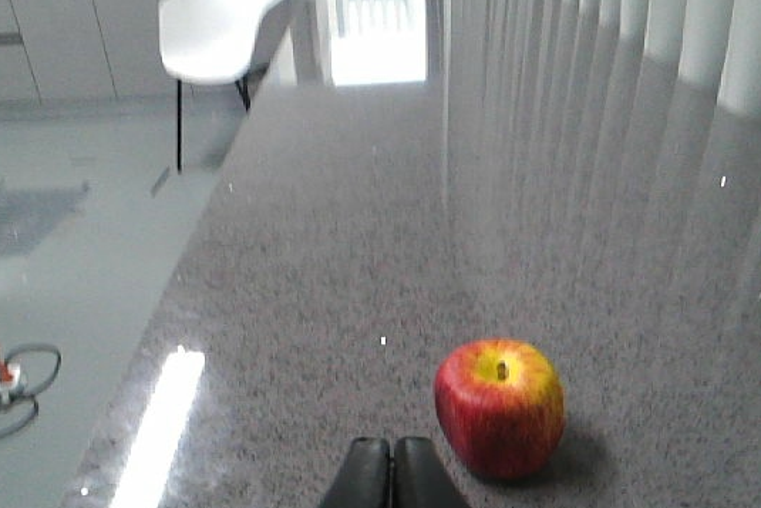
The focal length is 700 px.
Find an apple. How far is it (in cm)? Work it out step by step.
Location: (499, 399)
Opposite edges: (495, 339), (504, 478)
Apparent size = √((504 - 495)² + (478 - 339)²) = 139 px
Actual size ≈ 7.6 cm
Depth = focal length · actual size / apparent size = 700 · 7.6 / 139 = 38.3 cm
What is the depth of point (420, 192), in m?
0.746
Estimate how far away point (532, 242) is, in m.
0.641
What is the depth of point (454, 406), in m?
0.369
